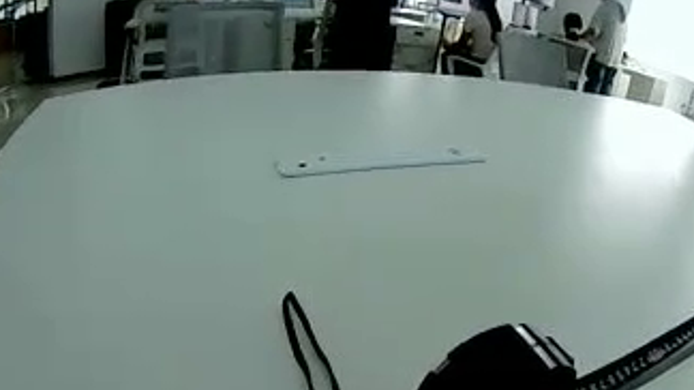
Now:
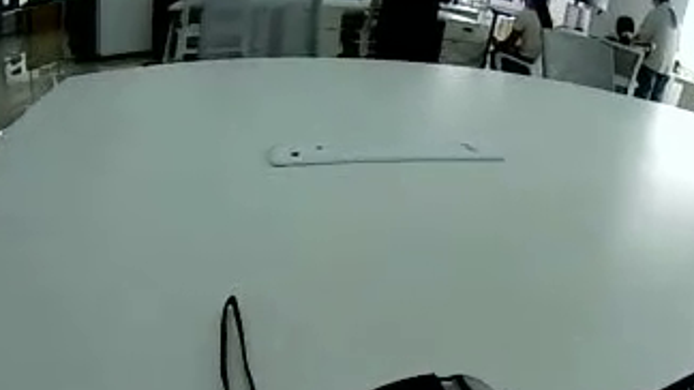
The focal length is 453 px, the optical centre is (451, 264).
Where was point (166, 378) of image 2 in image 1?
[244, 368]
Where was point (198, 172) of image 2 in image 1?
[215, 185]
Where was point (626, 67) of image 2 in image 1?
[576, 62]
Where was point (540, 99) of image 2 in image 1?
[504, 101]
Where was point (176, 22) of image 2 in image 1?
[132, 39]
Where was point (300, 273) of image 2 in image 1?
[340, 269]
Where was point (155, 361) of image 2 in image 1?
[229, 354]
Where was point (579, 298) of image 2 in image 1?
[573, 276]
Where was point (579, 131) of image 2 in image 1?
[544, 130]
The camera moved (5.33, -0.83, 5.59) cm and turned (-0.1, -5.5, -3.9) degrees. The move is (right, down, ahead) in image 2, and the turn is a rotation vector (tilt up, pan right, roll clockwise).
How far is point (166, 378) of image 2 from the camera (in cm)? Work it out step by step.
In image 1: (244, 368)
Lens distortion: too large to triangulate
Estimated depth ≈ 21.5 cm
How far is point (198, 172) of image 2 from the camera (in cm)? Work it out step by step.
In image 1: (215, 185)
Lens distortion: too large to triangulate
Estimated depth ≈ 40.7 cm
